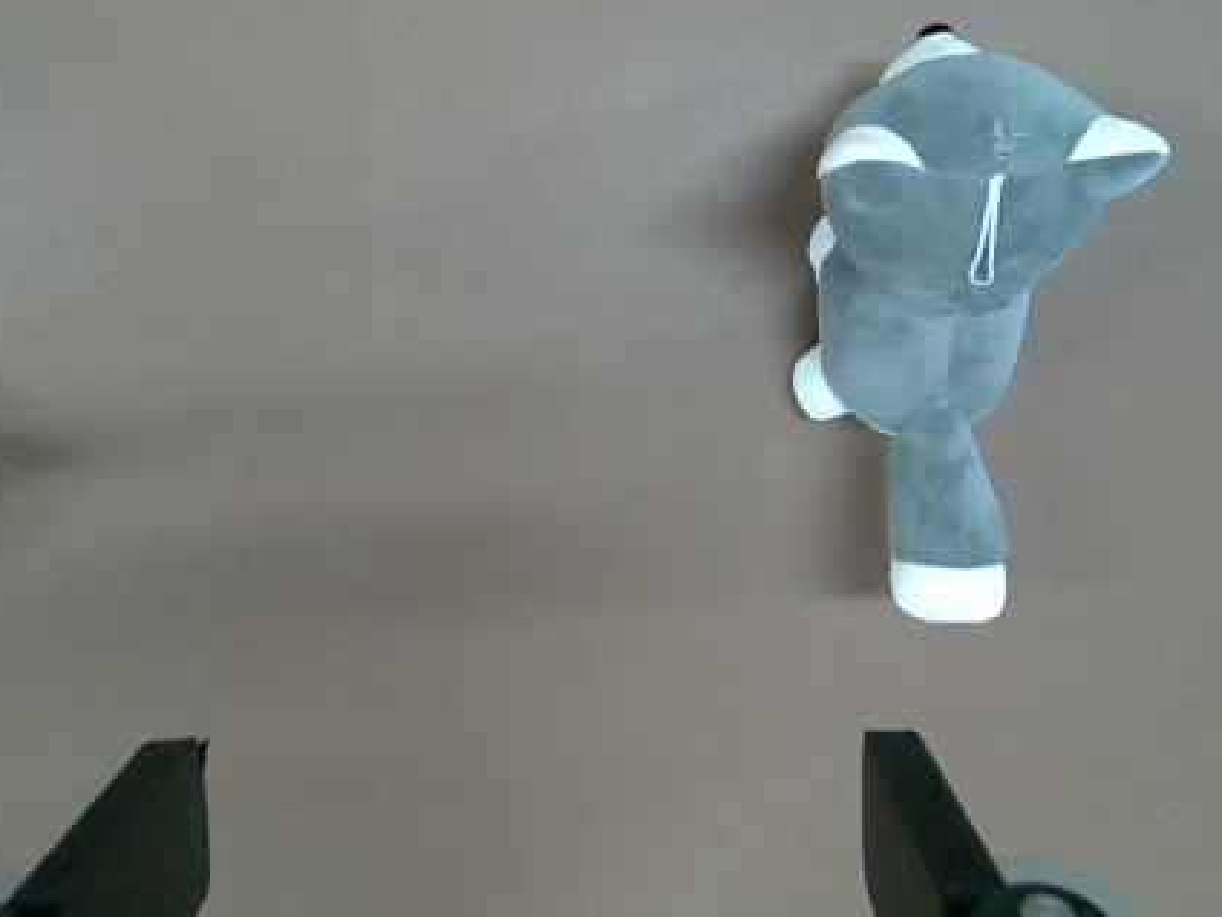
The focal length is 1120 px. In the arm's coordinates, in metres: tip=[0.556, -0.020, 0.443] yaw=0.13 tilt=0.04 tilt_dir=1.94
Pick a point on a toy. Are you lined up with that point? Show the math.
Toy: pixel (969, 168)
Spot straight below the gripper: (589, 387)
Offset right in the image ≈ 0.156 m
Offset up in the image ≈ 0.106 m
Image right, in the arm's axes = (cos(yaw), sin(yaw)) = (cos(0.13), sin(0.13)) = (0.992, 0.130)
Image up, in the arm's axes = (-sin(yaw), cos(yaw)) = (-0.130, 0.992)
Move = offset right × image right + offset up × image up = 0.156 × (0.992, 0.130) + 0.106 × (-0.130, 0.992) = (0.141, 0.125) m
Target = tip + move = (0.556, -0.020) + (0.141, 0.125) = (0.697, 0.105) m
Distance to move = √(0.141² + 0.125²) = 0.188 m
Lined up (within 0.02 m)? 0.188 ≥ 0.02, so no
